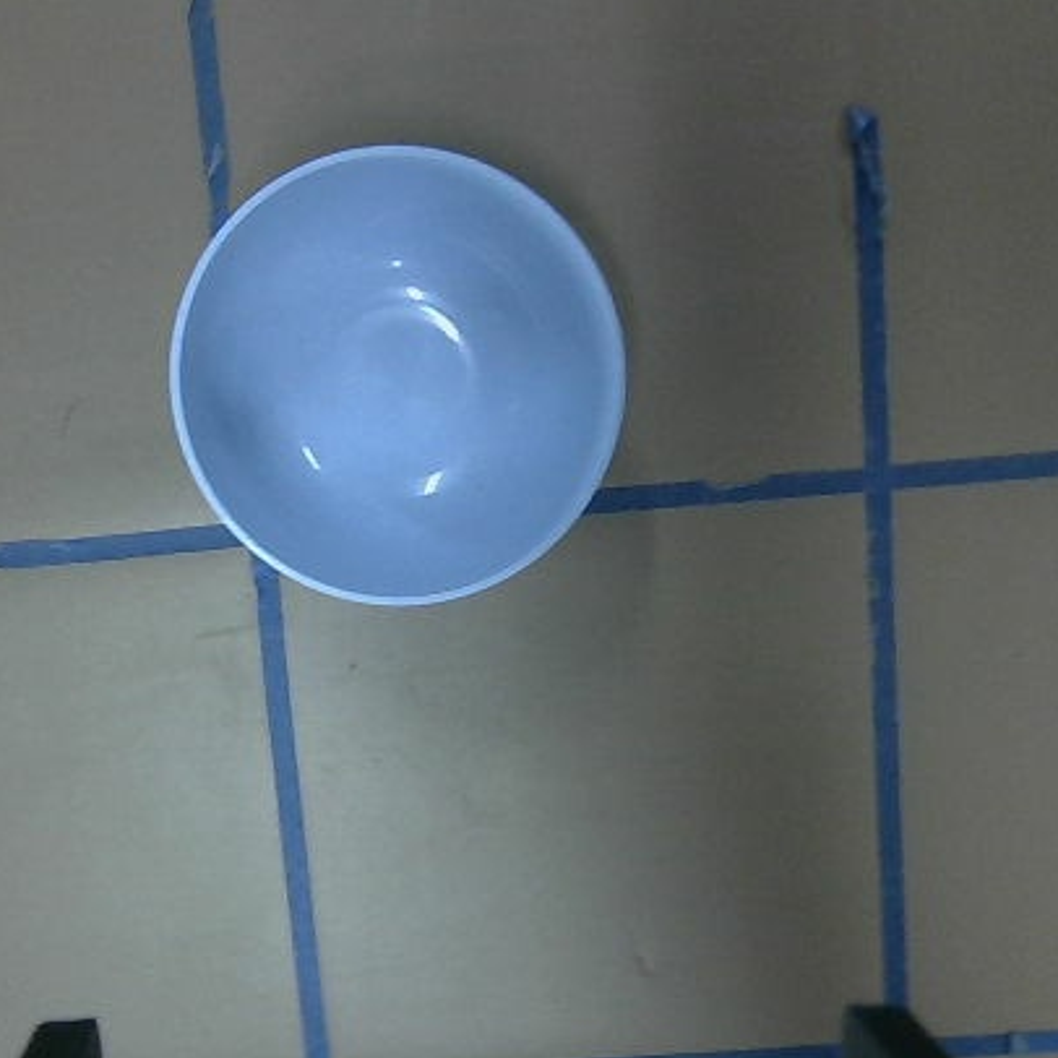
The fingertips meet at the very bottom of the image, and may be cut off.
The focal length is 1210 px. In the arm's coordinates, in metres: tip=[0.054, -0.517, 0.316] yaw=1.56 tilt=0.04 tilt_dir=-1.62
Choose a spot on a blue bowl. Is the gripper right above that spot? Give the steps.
Blue bowl: pixel (400, 334)
Spot straight below the gripper: (437, 660)
Offset right in the picture ≈ -0.012 m
Offset up in the picture ≈ 0.126 m
Picture right, in the arm's axes = (cos(yaw), sin(yaw)) = (cos(1.56), sin(1.56)) = (0.011, 1.000)
Picture up, in the arm's axes = (-sin(yaw), cos(yaw)) = (-1.000, 0.011)
Move = offset right × picture right + offset up × picture up = -0.012 × (0.011, 1.000) + 0.126 × (-1.000, 0.011) = (-0.126, -0.011) m
New position = tip + move = (0.054, -0.517) + (-0.126, -0.011) = (-0.072, -0.528) m
Length of the move = √((-0.126)² + (-0.011)²) = 0.126 m
Lined up (within 0.02 m)? 0.126 ≥ 0.02, so no
